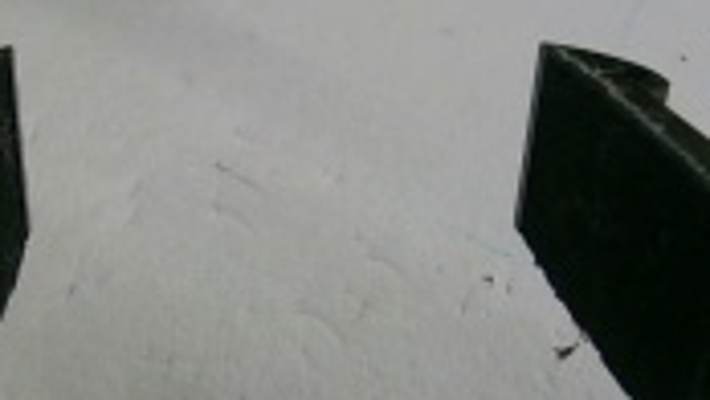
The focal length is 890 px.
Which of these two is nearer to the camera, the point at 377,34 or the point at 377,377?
the point at 377,377

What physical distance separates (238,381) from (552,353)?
0.060 m

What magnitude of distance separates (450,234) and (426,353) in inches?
1.14

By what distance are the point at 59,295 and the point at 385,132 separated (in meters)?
0.082

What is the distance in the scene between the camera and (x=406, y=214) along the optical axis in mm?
193

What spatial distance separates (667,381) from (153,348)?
0.102 metres

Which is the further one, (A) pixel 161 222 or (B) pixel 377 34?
(B) pixel 377 34

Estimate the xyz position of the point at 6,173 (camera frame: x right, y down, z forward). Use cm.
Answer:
(-4.0, -0.3, 9.8)

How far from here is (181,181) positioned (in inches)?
7.47

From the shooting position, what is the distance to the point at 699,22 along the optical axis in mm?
244

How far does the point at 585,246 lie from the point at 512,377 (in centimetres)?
7.6

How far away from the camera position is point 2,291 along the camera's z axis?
0.311ft

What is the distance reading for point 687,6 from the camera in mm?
248

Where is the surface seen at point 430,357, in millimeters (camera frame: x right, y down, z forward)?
(13, 29, 173)

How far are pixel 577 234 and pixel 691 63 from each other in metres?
0.147

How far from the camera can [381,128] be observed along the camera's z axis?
0.679ft

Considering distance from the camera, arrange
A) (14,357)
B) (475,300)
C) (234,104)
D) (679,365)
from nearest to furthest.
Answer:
(679,365) → (14,357) → (475,300) → (234,104)

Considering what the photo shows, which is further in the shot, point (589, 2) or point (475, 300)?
point (589, 2)

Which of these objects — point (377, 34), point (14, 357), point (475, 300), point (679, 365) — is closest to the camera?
point (679, 365)

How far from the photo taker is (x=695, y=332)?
85mm

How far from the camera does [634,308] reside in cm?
9.4

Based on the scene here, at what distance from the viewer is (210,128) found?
7.87 inches

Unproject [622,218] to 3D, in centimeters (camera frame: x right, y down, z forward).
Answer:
(2.6, 0.2, 9.5)
